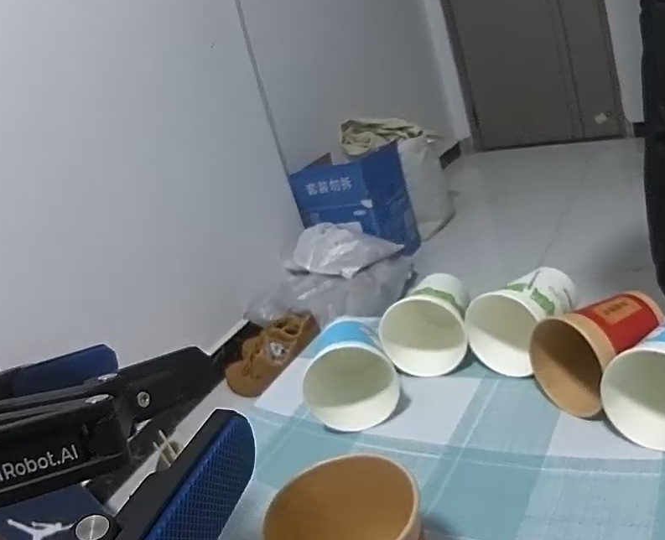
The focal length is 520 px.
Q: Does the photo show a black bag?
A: no
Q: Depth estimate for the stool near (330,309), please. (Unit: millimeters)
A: no stool visible
Q: Kindly provide the distance between the checked tablecloth near (542,521) and the spot at (348,59). (Unit: millimeters)
A: roughly 1931 millimetres
